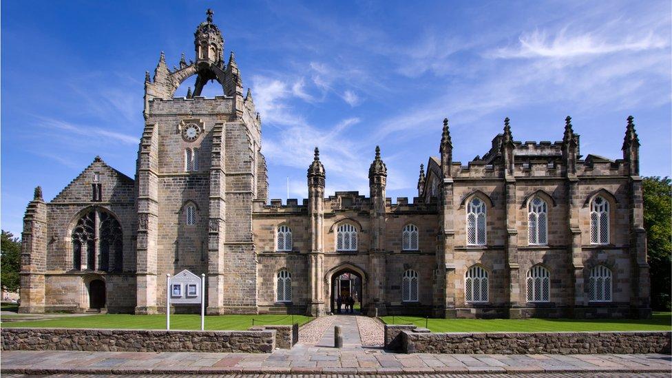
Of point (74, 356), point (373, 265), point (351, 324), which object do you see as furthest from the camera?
point (373, 265)

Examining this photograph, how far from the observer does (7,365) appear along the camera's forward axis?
16781 mm

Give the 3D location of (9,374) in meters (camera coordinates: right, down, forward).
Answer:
(-9.66, 5.48, 16.09)

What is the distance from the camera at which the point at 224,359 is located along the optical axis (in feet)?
58.6

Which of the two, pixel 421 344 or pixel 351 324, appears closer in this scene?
pixel 421 344

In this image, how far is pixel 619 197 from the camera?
35.1m

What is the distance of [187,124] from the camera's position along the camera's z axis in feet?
130

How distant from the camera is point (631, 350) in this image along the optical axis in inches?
762

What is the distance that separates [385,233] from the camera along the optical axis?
3756 centimetres

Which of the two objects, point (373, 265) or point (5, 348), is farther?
point (373, 265)

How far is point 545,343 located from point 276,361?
9.45 meters

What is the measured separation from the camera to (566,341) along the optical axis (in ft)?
63.1

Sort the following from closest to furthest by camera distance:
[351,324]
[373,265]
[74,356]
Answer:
[74,356]
[351,324]
[373,265]

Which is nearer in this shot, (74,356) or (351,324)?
(74,356)

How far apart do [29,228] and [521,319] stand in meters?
33.8

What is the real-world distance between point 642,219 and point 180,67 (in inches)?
1365

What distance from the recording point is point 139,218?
123ft

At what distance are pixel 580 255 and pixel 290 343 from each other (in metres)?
22.3

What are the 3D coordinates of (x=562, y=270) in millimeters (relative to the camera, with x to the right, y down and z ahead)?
(14498, 5236, 34781)

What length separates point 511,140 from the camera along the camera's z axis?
3553 centimetres

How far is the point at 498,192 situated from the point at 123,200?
1034 inches

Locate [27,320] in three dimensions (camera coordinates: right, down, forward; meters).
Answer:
(-17.53, 7.46, 30.89)

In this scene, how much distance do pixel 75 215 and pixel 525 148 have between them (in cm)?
3318
